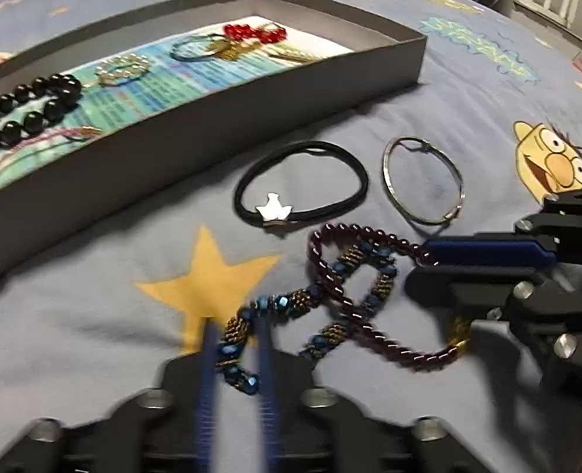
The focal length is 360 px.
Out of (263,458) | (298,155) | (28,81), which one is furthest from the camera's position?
(28,81)

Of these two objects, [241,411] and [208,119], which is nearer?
[241,411]

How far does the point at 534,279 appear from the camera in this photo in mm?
104

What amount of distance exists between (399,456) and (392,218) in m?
0.101

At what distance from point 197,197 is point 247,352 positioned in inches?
2.58

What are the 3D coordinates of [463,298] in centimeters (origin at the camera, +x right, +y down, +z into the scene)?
(6.2, 2.2, 11.7)

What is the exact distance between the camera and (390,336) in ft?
0.390

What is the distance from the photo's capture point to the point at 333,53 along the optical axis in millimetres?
249

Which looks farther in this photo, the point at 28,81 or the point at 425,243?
the point at 28,81

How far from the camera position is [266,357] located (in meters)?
0.097

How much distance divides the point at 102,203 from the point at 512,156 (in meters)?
0.222

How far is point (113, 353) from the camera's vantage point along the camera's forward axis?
0.097 meters

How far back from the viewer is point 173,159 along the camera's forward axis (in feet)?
0.439

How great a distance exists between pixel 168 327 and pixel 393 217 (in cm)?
9.8

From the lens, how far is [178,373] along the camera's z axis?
0.087 m

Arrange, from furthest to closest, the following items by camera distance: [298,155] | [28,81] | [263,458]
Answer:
[28,81]
[298,155]
[263,458]

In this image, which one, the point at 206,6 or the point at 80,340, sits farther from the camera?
the point at 206,6

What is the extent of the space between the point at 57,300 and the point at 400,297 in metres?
0.124

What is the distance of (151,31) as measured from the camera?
0.255 m

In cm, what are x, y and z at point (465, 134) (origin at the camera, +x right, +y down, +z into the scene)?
(10.5, -5.9, 19.0)

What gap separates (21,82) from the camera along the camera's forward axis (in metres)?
0.200

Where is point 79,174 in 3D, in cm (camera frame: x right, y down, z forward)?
(-7.2, -2.2, 10.8)

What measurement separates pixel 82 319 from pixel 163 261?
0.035 m
